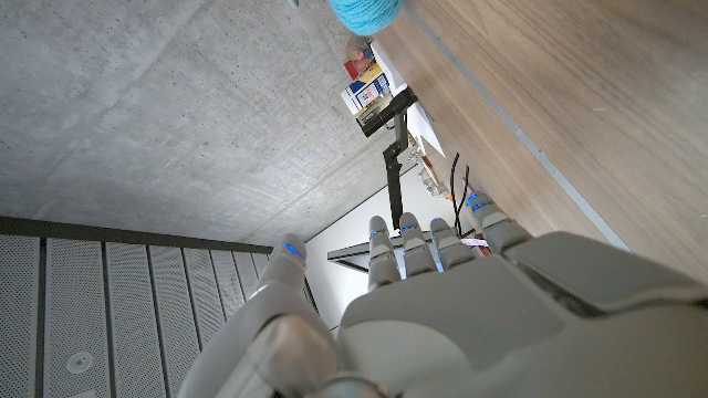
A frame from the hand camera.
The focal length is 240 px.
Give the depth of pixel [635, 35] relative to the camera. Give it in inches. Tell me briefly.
Pixel [635, 35] has a depth from the camera of 5.1 inches.
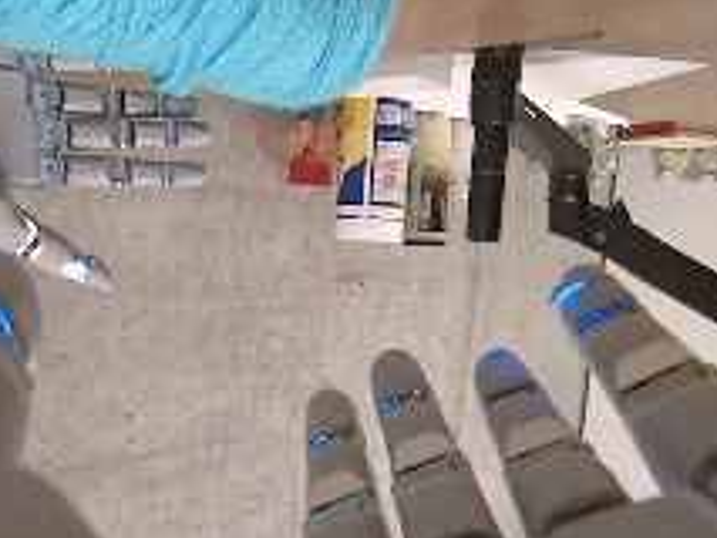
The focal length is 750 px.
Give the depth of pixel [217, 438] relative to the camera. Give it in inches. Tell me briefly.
Pixel [217, 438] has a depth from the camera of 47.9 inches.
